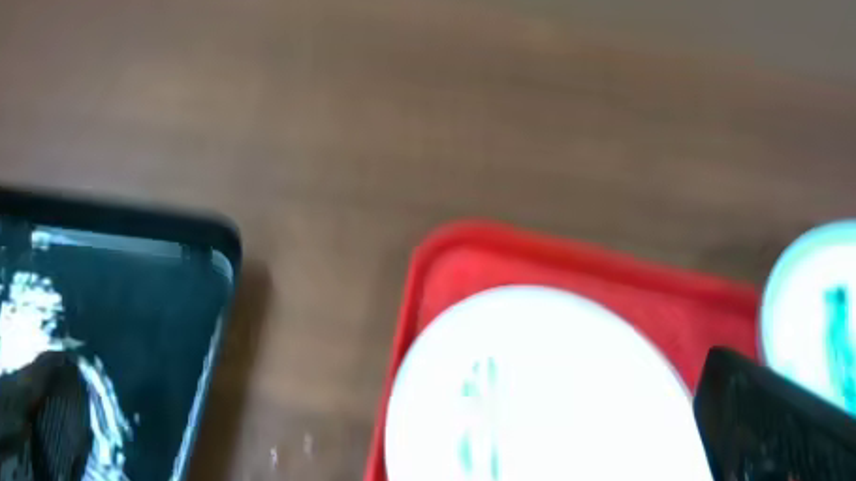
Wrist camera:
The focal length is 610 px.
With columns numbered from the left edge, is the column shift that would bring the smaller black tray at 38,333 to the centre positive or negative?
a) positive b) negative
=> a
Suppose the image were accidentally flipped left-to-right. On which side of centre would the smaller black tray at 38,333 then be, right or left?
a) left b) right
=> b
